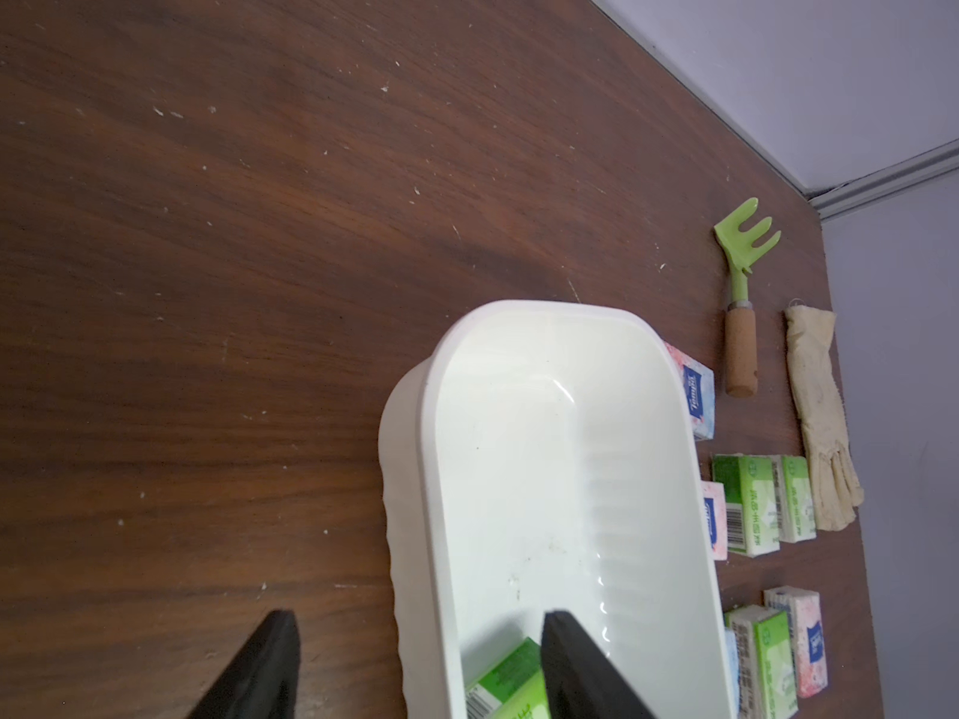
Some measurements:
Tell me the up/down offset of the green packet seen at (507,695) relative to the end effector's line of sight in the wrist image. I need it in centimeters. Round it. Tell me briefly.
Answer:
11 cm down in the wrist view.
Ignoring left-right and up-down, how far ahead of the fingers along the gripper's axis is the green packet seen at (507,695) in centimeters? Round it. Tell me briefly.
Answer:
4 cm in the pointing direction.
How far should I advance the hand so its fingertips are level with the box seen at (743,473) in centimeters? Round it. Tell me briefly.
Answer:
About 20 cm along the axis.
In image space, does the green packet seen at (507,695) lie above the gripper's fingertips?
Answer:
No.
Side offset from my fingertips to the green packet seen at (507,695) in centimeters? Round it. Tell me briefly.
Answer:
Close to 3 cm to the right.
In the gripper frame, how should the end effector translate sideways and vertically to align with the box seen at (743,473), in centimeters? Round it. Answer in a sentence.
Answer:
It's 25 cm to the right and 12 cm down in the gripper's frame.
